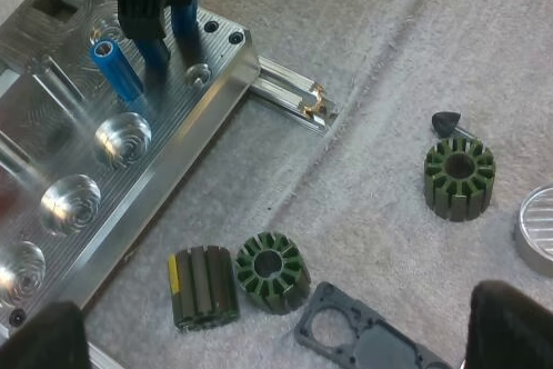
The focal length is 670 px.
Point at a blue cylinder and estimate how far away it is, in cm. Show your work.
Position in the image: (107, 55)
Edge pixels: (98, 41), (135, 97)
Apparent size = sqrt((135 - 98)**2 + (97 - 41)**2) = 67 px
Real size ~ 4.3 cm
Distance from the camera = focal length * real size / apparent size = 670 * 4.3 / 67 = 43.0 cm
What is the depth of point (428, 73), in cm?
46.3
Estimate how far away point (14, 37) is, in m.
0.49
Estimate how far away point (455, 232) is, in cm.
40.6
